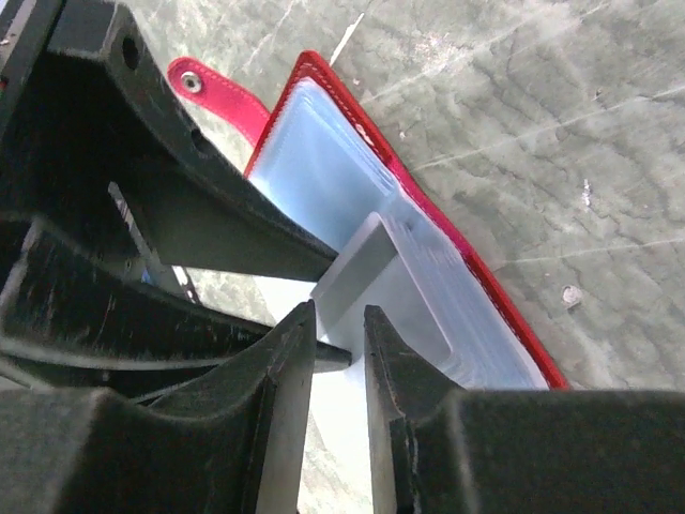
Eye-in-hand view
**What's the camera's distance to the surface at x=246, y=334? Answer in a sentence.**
In camera coordinates, the surface at x=246, y=334 has a depth of 136 millimetres.

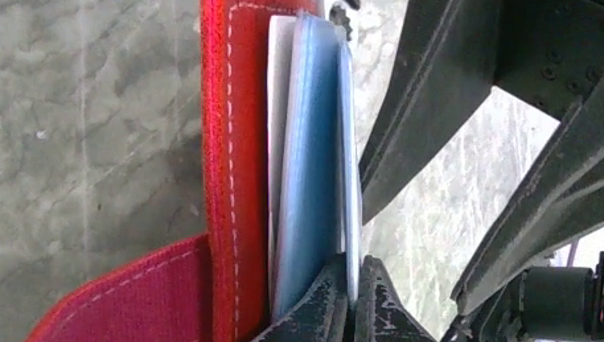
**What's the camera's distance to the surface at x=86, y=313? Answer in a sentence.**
In camera coordinates, the surface at x=86, y=313 has a depth of 117 millimetres.

